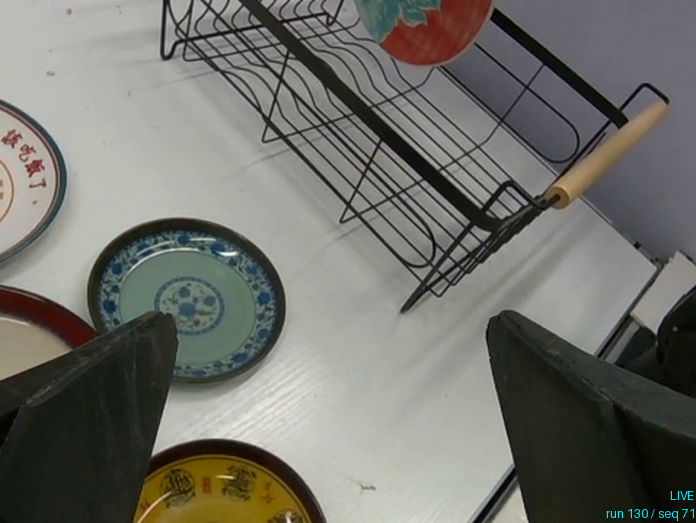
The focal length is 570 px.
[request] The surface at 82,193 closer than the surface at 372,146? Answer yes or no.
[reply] Yes
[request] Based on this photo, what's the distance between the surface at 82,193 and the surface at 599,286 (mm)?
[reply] 563 mm
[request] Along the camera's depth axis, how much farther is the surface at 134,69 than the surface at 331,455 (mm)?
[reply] 166 mm
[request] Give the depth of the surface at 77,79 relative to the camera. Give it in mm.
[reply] 554 mm
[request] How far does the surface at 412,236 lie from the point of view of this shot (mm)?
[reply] 599 mm
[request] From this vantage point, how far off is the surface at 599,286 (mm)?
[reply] 671 mm
